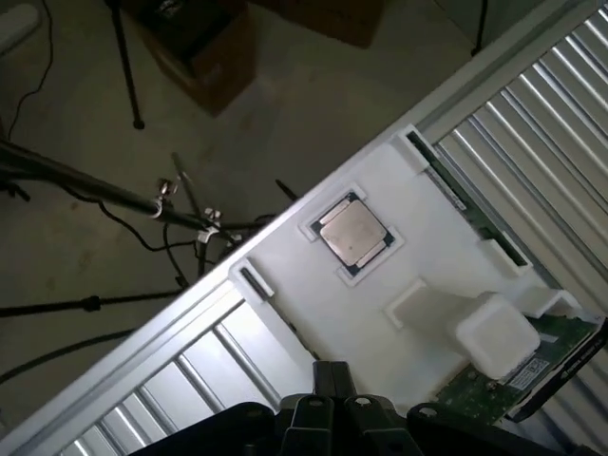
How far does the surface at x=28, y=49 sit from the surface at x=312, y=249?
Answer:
The distance separating the surface at x=312, y=249 and the surface at x=28, y=49 is roughly 146.5 centimeters.
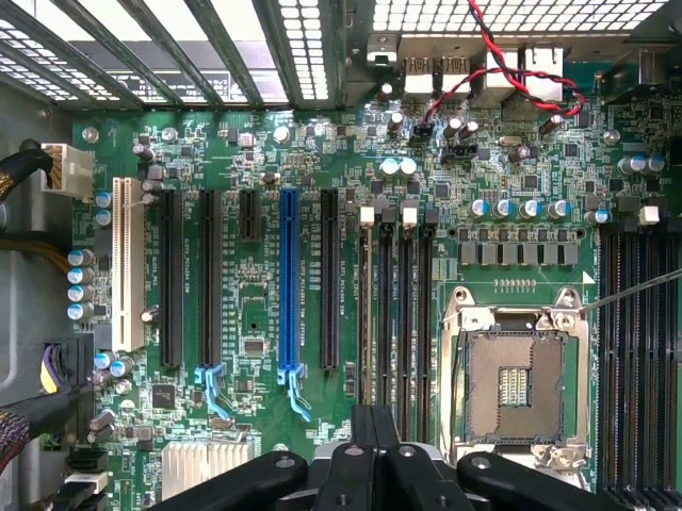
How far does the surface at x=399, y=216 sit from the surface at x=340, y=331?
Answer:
The distance separating the surface at x=340, y=331 and the surface at x=399, y=216 is roughly 6.7 centimeters.
